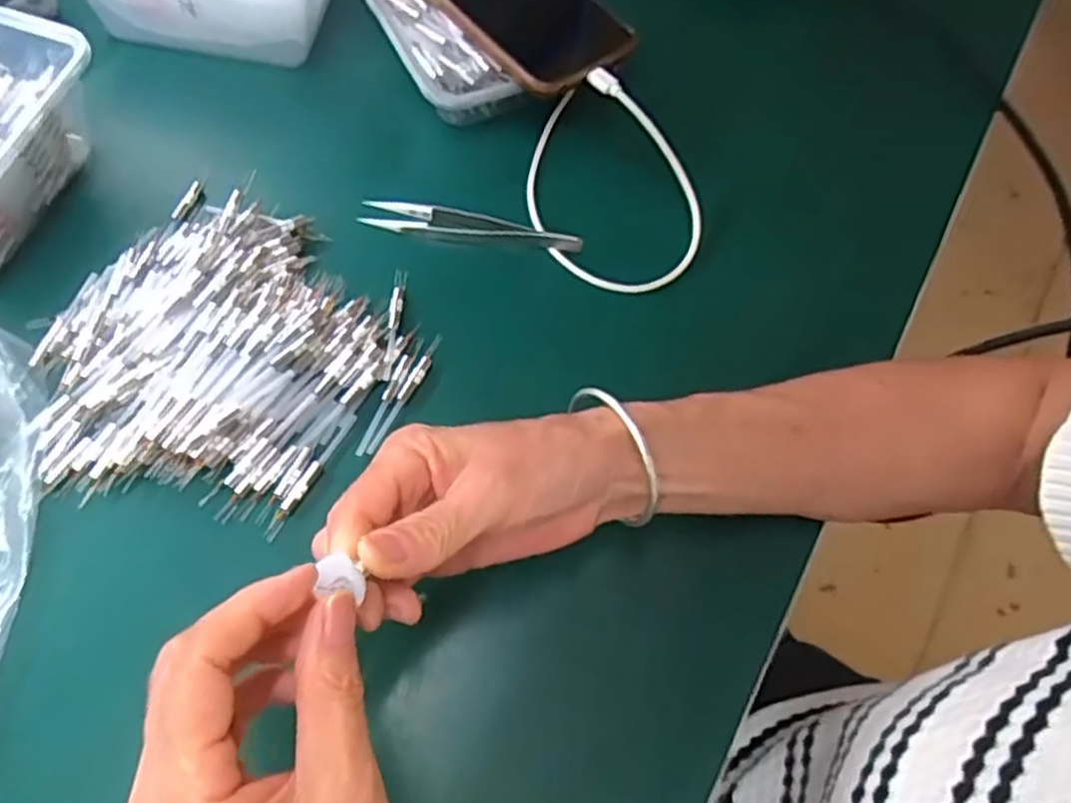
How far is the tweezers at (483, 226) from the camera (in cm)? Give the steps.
Opposite edges: (365, 208), (583, 245)
True size across the line of sight ≈ 12.5 cm
Apparent size = √((583 - 365)² + (245 - 208)²) = 221 px
Focal length ≈ 750 px
Depth = focal length · true size / apparent size = 750 · 12.5 / 221 = 42.4 cm
